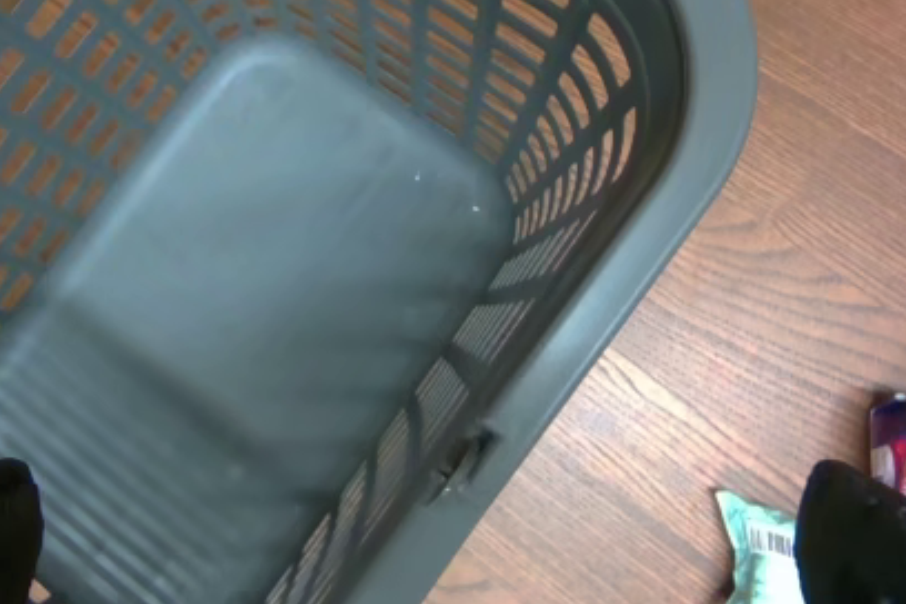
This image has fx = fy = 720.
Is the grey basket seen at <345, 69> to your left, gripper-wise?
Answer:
Yes
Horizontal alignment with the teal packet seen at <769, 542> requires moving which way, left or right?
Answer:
Right
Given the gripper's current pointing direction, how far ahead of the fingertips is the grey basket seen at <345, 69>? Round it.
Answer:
40cm
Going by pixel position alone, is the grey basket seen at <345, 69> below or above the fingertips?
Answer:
Above
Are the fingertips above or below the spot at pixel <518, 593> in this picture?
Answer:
Above
